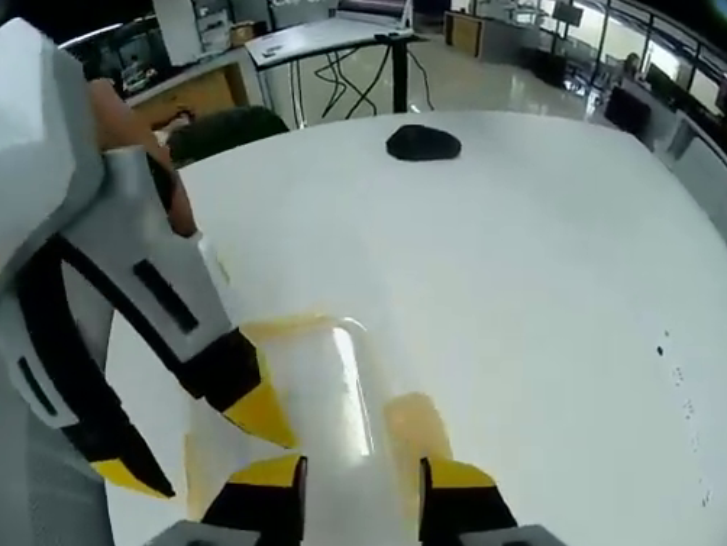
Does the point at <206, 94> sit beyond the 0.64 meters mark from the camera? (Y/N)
Y
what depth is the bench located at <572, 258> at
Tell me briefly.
Looks like 0.281 meters.
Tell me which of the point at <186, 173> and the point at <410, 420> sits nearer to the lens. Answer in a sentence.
The point at <410, 420> is closer to the camera.
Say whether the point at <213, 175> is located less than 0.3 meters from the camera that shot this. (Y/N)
N
